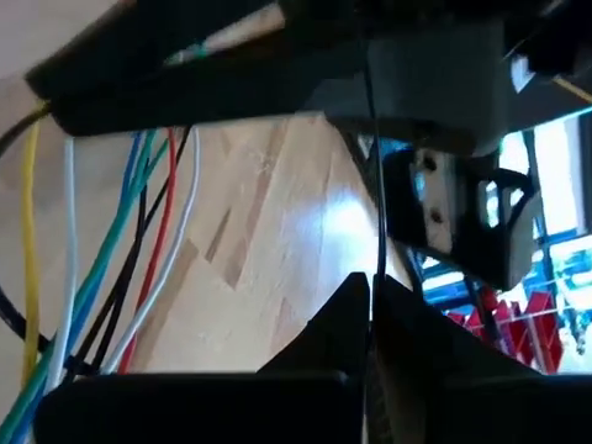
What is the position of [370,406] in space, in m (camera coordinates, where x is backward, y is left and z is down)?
(-0.340, -0.065, 0.160)

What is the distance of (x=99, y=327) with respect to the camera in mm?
145

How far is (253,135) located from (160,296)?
16.7 cm

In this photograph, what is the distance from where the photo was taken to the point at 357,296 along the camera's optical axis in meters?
0.086

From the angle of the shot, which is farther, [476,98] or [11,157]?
[11,157]

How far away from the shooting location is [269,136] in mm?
335

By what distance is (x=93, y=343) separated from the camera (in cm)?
14.1

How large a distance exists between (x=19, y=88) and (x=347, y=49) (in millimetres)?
128

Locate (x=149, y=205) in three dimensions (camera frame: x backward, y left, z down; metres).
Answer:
(-0.186, 0.065, -0.007)

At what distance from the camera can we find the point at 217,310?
0.206 metres

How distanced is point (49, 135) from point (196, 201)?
7.8cm

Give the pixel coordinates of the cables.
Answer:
(115, 232)

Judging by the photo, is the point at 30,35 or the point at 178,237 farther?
the point at 178,237

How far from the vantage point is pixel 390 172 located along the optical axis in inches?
5.81

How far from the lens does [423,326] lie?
71mm

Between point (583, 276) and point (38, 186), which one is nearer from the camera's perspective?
point (38, 186)

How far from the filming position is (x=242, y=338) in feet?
0.709

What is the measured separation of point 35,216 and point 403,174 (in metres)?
0.125
